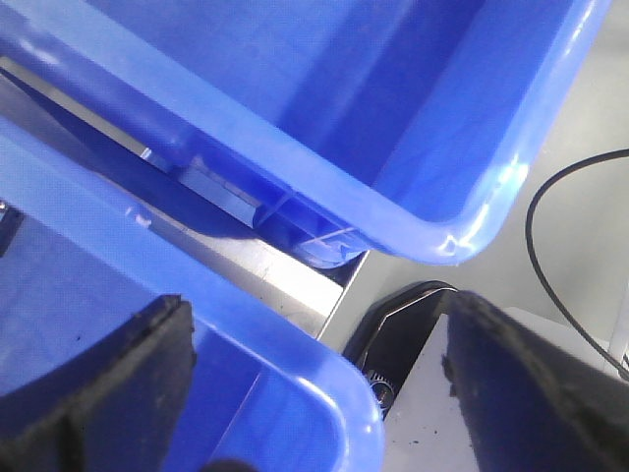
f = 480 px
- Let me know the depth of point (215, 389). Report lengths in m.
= 0.316
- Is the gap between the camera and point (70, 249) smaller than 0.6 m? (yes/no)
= yes
